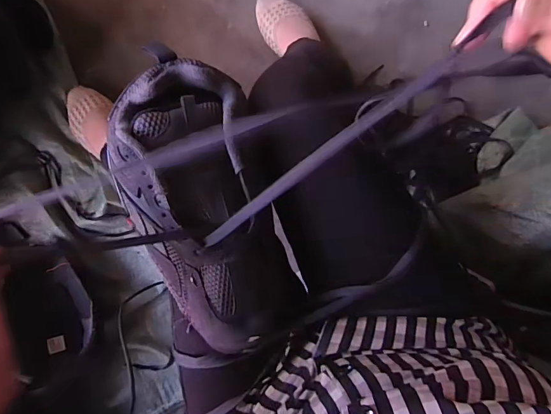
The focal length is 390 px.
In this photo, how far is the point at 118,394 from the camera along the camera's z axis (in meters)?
0.718

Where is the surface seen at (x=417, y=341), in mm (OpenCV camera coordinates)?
(123, 116, 338)

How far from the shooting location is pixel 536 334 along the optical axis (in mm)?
560

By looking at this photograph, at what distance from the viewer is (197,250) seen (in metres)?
0.303

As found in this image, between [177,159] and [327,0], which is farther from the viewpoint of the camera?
[327,0]

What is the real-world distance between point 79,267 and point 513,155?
797mm

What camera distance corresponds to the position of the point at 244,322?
32.0 centimetres

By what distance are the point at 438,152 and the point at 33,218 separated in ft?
2.539

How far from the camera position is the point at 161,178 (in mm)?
273

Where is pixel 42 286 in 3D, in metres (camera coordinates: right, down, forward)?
(-0.416, 0.141, 0.686)

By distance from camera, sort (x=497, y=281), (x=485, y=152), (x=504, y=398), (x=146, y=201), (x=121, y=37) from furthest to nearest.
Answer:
(x=121, y=37) → (x=485, y=152) → (x=497, y=281) → (x=146, y=201) → (x=504, y=398)

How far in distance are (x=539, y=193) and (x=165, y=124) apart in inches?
20.57

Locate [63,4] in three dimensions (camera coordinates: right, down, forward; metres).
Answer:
(-0.416, -0.398, 0.745)

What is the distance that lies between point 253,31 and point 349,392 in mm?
682

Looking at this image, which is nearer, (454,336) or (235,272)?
(235,272)

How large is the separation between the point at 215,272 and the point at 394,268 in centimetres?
16.0

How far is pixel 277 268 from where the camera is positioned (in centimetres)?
37.9

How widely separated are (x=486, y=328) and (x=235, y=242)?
0.254 metres

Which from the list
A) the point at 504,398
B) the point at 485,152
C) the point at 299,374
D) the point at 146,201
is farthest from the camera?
the point at 485,152

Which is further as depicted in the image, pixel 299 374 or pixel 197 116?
pixel 299 374

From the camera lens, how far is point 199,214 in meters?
0.296

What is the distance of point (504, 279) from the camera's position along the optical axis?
1.932 ft

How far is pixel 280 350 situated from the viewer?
35.1 cm
